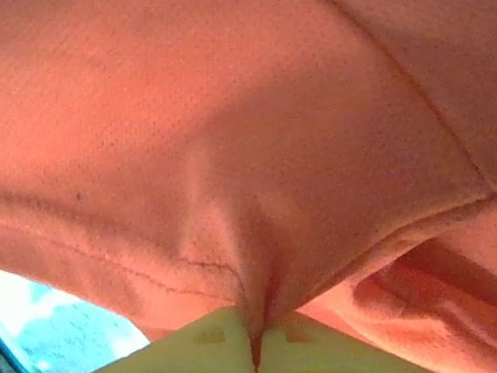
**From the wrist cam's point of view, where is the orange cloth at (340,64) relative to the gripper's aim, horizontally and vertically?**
Adjust 1.7 centimetres right and 3.7 centimetres up.

